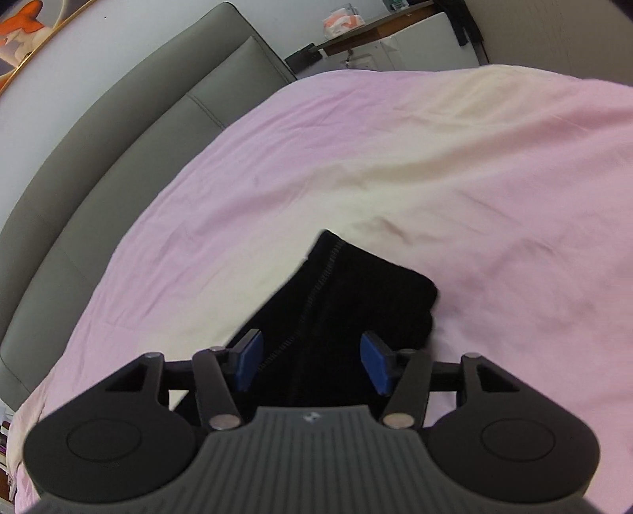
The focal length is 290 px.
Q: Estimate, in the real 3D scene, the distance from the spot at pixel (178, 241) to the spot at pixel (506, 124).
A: 50 centimetres.
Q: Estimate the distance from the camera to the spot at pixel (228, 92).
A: 75 centimetres.
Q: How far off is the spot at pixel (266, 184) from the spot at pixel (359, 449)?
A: 40 centimetres.
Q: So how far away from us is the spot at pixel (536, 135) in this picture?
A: 19 centimetres.
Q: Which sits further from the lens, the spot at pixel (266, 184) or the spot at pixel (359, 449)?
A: The spot at pixel (266, 184).
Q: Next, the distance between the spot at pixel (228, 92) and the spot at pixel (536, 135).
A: 84 centimetres.
